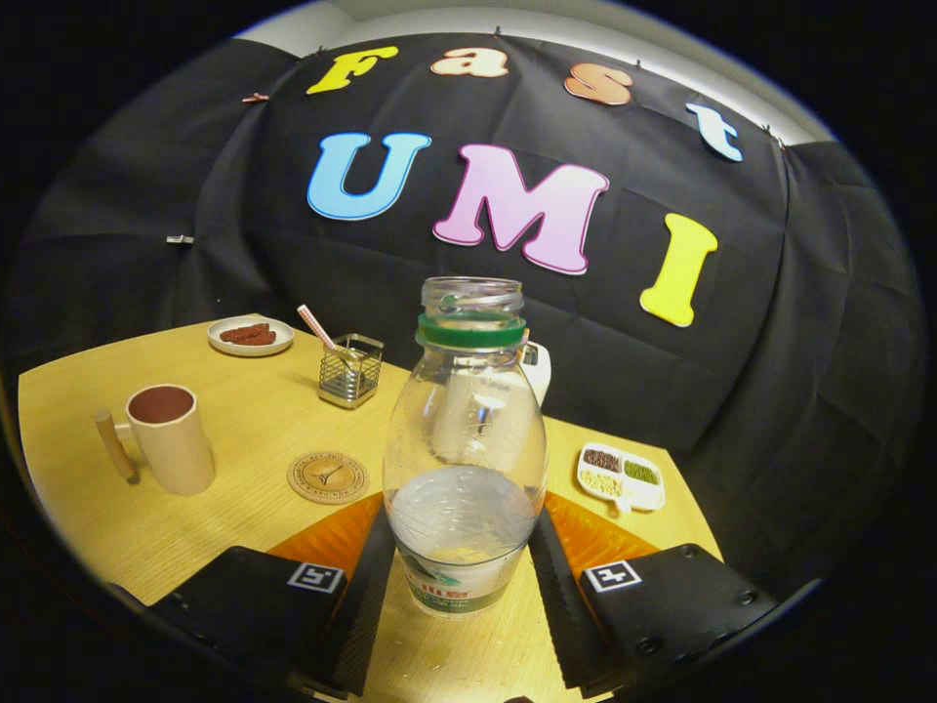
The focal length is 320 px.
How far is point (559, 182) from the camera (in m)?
0.59
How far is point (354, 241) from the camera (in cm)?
70.5
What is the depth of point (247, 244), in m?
0.77
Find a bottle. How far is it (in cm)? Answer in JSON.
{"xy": [468, 442], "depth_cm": 9.3}
